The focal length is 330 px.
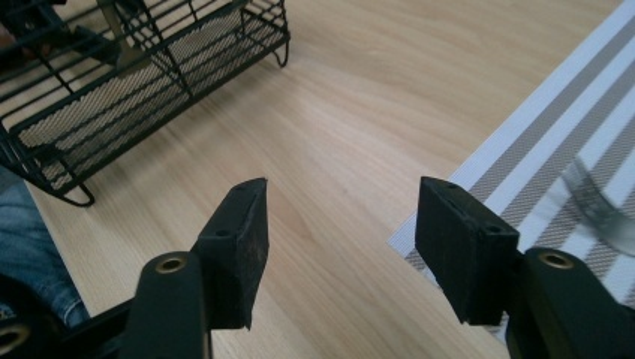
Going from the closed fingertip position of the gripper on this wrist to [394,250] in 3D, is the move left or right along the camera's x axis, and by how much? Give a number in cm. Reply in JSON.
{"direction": "right", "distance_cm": 3.6}

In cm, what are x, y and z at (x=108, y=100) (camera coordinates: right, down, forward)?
(-17.9, -6.7, 27.8)

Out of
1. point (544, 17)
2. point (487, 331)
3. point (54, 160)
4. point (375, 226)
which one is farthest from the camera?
point (544, 17)

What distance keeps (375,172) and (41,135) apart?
0.26 metres

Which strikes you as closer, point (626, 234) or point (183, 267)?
point (183, 267)

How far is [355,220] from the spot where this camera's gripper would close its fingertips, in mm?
91

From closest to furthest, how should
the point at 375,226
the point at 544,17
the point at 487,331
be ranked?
the point at 487,331
the point at 375,226
the point at 544,17

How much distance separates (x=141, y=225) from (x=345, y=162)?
14.1cm

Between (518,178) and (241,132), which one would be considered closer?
(518,178)

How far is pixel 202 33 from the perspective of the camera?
1.040 feet

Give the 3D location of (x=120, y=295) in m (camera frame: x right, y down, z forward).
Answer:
(-0.114, 0.068, 0.188)

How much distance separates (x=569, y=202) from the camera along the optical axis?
194 mm

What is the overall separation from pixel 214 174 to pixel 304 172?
2.50 inches

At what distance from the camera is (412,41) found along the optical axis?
0.29 m

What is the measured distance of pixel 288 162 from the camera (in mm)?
228

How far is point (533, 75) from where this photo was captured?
25.2 centimetres

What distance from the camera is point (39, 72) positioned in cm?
31.2

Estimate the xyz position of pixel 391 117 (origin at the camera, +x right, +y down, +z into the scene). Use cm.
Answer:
(5.5, -4.6, 24.2)

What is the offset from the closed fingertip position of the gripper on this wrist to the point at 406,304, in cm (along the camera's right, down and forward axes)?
(3.9, 6.0, 5.9)

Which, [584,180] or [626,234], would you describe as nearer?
[626,234]

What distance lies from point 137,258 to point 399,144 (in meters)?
0.19

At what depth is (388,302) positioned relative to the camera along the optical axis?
0.17 meters

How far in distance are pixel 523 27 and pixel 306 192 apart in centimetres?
24.7

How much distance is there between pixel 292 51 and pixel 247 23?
0.05 meters

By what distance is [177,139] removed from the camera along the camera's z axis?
0.814 ft

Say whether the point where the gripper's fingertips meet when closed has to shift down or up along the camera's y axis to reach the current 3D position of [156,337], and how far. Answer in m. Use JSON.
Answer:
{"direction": "down", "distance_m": 0.017}

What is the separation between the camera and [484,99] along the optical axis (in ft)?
0.80
